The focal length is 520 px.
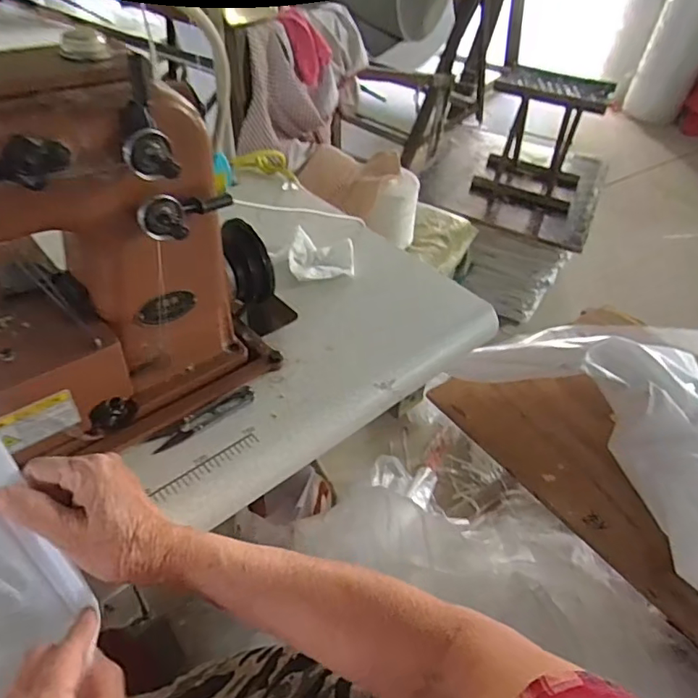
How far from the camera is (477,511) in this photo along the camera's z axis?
119.7 centimetres

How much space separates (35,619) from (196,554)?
0.109 m

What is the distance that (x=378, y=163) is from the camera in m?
1.198

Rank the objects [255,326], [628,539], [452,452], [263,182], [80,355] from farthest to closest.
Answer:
1. [452,452]
2. [263,182]
3. [628,539]
4. [255,326]
5. [80,355]

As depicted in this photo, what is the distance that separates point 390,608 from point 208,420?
0.231 m

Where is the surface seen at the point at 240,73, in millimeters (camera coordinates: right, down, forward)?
(-222, -562, 1071)

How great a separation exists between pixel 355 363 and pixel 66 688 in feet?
1.155

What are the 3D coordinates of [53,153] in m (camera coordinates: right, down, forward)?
(-0.181, -0.120, 0.322)

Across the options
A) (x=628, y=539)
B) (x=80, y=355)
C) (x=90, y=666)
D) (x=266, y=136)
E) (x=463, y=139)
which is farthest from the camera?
(x=463, y=139)

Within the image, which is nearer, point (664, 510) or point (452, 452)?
point (664, 510)

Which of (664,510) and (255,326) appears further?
(664,510)

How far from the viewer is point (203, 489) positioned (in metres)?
0.432

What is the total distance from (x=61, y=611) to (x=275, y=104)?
1045 mm

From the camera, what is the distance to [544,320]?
6.077 feet

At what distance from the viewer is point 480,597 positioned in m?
0.752

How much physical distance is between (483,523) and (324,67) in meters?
1.086

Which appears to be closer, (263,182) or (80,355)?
(80,355)

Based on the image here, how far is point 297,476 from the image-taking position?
1034 mm

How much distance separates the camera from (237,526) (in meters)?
0.982

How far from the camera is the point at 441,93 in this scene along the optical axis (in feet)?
7.304

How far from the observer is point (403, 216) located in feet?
3.975

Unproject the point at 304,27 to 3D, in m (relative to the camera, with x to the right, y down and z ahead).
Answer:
(-0.096, -0.690, 1.129)

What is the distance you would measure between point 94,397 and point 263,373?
16.0cm
